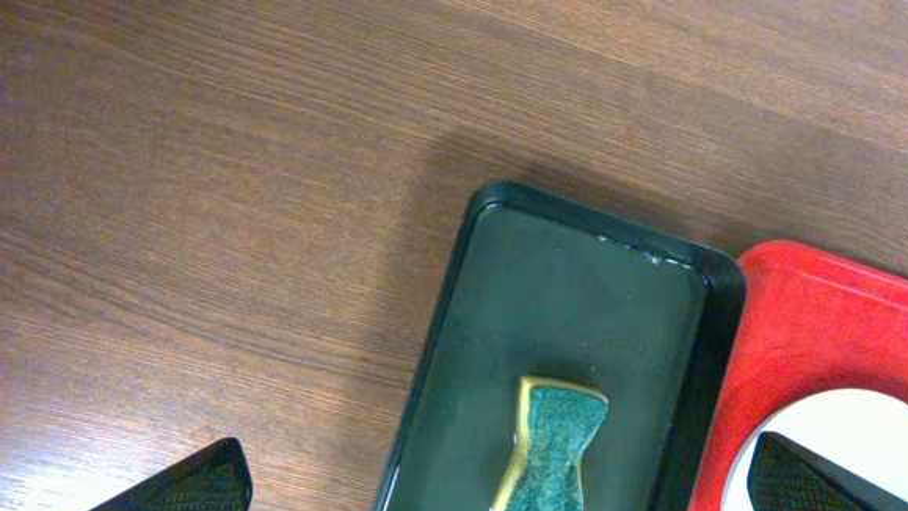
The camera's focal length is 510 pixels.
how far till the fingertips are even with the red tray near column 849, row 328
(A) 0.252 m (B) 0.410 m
A
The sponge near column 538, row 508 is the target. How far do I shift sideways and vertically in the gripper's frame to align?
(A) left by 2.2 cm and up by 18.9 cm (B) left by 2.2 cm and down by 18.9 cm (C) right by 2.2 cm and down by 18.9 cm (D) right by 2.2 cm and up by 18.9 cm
C
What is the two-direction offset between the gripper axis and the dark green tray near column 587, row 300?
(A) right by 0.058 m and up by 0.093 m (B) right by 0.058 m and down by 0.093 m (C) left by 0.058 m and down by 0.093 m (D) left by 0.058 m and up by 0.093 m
B
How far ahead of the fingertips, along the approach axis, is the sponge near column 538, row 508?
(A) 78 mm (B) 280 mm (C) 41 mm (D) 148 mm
D
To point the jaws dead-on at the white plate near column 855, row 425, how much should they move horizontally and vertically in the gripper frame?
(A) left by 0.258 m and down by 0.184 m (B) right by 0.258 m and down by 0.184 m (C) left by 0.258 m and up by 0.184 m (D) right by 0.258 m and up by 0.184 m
B
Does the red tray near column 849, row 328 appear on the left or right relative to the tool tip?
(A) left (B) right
B
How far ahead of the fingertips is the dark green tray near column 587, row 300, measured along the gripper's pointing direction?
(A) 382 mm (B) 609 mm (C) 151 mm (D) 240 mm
D
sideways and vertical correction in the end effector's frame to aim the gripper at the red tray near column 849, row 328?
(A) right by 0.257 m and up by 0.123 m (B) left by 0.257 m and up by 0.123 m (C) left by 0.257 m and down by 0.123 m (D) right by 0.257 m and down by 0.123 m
D
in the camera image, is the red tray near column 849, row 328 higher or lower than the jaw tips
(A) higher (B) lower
A
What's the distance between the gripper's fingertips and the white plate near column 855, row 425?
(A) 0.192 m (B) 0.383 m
B
